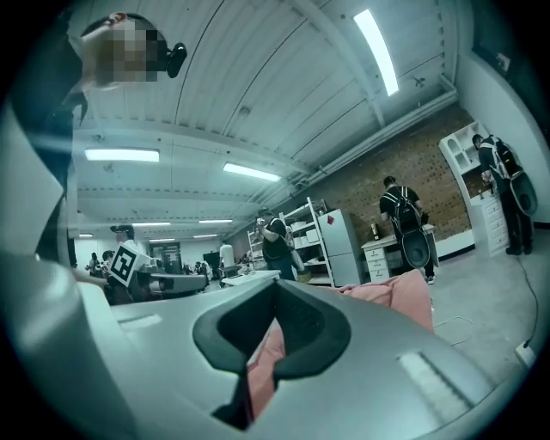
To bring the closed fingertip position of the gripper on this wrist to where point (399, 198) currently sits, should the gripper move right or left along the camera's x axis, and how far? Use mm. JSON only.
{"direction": "right", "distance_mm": 1530}

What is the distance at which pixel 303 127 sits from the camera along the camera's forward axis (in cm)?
190.3

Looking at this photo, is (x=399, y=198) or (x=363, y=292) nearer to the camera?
(x=363, y=292)

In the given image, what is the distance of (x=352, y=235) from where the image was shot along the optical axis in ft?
7.700

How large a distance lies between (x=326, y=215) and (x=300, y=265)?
1150 mm

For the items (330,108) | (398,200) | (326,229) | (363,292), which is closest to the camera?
(363,292)

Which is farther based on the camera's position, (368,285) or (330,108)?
(330,108)

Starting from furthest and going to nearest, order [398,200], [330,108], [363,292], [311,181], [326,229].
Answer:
[311,181] → [326,229] → [330,108] → [398,200] → [363,292]

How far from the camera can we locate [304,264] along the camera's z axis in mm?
2780

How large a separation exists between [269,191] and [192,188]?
1.983 meters

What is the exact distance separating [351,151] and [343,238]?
67.01 inches

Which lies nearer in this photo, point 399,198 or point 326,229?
point 399,198

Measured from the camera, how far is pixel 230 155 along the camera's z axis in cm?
214.2

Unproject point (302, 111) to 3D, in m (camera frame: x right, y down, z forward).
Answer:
(0.354, -1.567, 1.588)

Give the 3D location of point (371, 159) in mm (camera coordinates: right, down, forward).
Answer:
(1952, -1213, 2254)

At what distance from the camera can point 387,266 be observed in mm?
1703

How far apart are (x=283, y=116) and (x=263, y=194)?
2.281 meters

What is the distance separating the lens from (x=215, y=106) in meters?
1.234

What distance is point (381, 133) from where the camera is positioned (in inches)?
68.19

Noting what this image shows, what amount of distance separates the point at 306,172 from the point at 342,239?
1.707m

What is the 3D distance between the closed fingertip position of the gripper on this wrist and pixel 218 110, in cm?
200.8

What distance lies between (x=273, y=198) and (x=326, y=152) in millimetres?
1951

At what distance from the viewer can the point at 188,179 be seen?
2418mm

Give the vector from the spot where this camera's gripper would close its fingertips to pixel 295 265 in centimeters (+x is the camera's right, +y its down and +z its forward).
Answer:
(26.3, 70.9, 185.4)

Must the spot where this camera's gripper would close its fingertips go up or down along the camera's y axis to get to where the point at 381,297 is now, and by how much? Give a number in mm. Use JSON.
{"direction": "down", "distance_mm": 240}

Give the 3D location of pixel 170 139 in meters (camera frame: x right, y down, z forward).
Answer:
(-1.590, -1.135, 1.396)

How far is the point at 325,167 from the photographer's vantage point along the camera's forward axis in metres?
2.667
